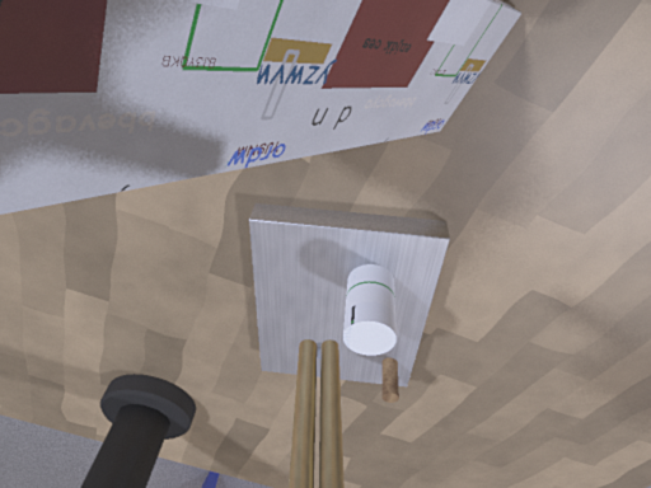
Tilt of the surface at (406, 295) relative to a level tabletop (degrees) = 0
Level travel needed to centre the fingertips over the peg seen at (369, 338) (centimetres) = 12.0
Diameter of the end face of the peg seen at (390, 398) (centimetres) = 1.2
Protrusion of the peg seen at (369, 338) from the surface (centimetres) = 4.7
